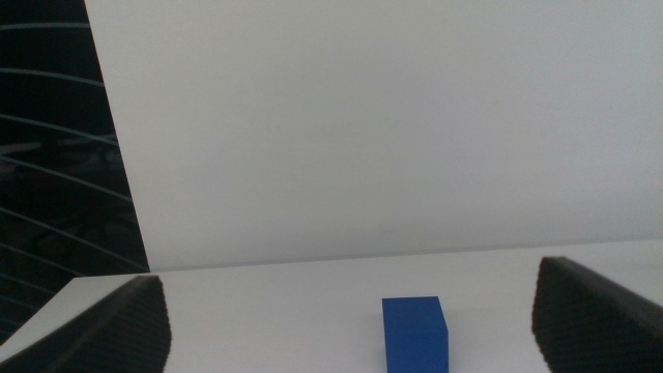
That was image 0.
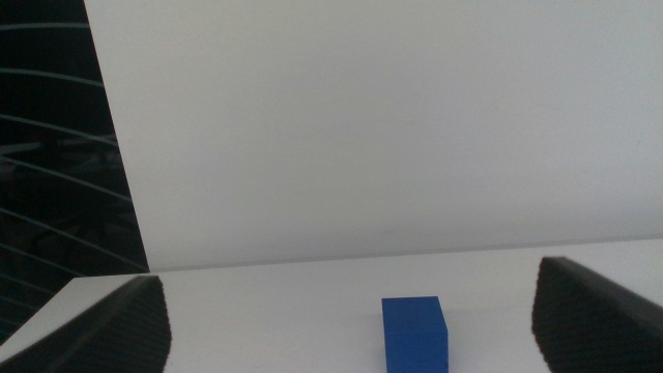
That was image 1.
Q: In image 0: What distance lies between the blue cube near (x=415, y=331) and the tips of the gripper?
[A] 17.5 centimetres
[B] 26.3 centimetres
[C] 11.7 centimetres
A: B
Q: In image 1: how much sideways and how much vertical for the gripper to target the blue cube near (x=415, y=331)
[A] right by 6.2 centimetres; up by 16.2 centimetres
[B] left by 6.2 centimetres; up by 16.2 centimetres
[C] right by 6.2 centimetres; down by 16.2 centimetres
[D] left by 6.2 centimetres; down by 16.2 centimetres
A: C
